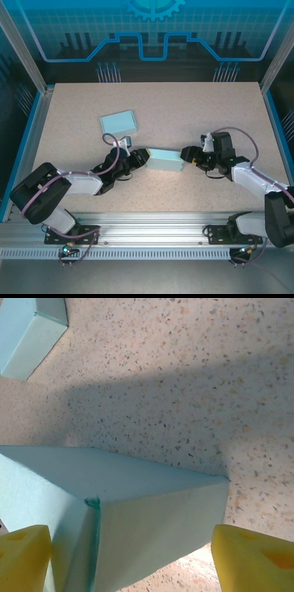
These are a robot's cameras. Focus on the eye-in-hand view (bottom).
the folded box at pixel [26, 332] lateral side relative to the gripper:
Left
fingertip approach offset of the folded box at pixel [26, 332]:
0.26 m
